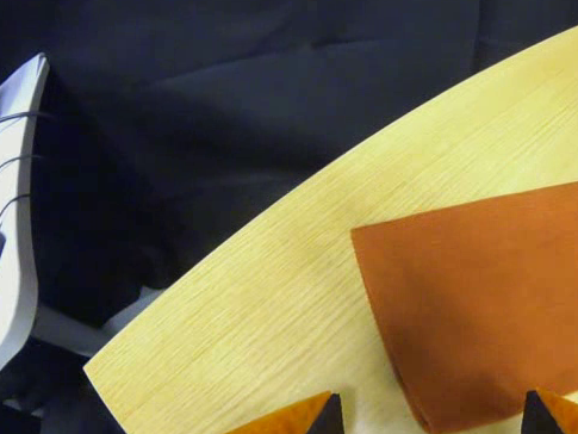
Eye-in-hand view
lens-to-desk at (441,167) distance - 22.5 centimeters
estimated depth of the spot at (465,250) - 18.9 centimeters
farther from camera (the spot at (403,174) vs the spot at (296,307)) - the spot at (403,174)
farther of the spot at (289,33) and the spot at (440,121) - the spot at (289,33)
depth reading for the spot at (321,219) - 22.0 centimeters
